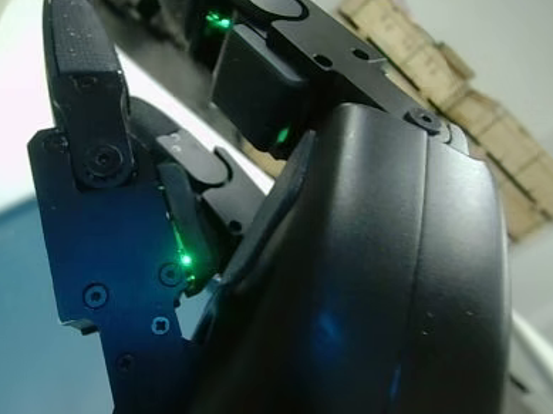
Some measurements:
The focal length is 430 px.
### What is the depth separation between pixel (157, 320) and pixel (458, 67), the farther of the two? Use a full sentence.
With pixel (157, 320) set to zero depth, pixel (458, 67) sits at 324cm.

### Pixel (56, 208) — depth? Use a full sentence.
The camera is separated from pixel (56, 208) by 7cm.

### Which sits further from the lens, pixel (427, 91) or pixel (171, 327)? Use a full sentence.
Of pixel (171, 327) and pixel (427, 91), the more remote from the camera is pixel (427, 91).

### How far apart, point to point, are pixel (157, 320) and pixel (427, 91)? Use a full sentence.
Pixel (427, 91) lies at a distance from pixel (157, 320) of about 357cm.

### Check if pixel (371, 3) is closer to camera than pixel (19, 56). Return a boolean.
False

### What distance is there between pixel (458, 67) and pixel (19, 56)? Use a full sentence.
The Euclidean distance from pixel (458, 67) to pixel (19, 56) measures 343cm.

